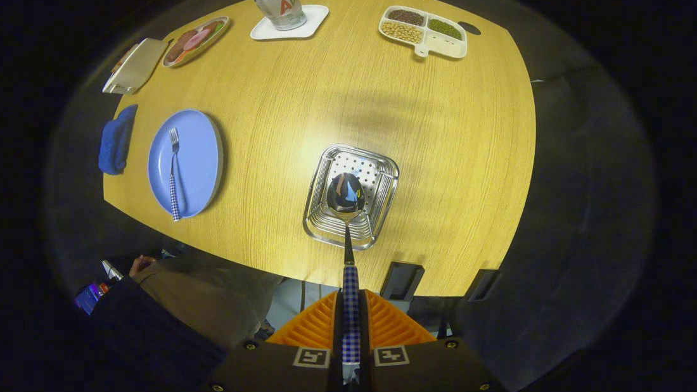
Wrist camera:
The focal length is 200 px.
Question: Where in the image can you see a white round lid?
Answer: not in view

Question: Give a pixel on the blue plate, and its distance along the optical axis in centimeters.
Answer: 201,146, 27.4 centimetres

